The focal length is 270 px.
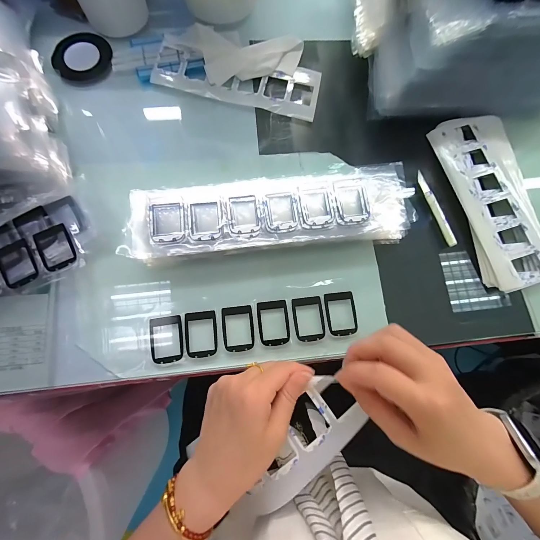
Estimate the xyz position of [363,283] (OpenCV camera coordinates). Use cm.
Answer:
(11.7, 1.7, 34.2)

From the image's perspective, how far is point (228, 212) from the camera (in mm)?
303

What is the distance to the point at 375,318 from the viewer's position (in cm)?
33.3

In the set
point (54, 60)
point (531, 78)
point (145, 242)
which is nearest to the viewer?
point (145, 242)

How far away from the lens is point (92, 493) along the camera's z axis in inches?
17.27

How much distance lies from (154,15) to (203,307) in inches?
18.26

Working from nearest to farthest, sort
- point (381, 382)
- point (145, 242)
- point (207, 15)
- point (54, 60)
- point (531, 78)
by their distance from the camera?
1. point (381, 382)
2. point (145, 242)
3. point (531, 78)
4. point (54, 60)
5. point (207, 15)

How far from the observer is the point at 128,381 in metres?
0.306

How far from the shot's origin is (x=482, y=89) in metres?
0.350

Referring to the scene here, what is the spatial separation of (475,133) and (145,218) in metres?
0.445

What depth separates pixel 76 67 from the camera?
385 millimetres

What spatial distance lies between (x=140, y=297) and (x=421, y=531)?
33.8cm

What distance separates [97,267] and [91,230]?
0.044m

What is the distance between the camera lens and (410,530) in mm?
211

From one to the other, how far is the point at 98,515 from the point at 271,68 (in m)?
0.740

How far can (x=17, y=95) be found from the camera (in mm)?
277

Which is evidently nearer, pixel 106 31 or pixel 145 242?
pixel 145 242

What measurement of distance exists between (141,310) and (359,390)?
248 mm

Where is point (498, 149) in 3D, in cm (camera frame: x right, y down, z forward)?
(31.5, -16.6, 37.6)

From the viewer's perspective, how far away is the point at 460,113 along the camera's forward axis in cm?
39.5

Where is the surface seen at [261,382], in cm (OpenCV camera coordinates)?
(-0.7, 9.4, 22.7)

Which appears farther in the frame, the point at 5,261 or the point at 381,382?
the point at 5,261

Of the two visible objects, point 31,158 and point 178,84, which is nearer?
point 31,158
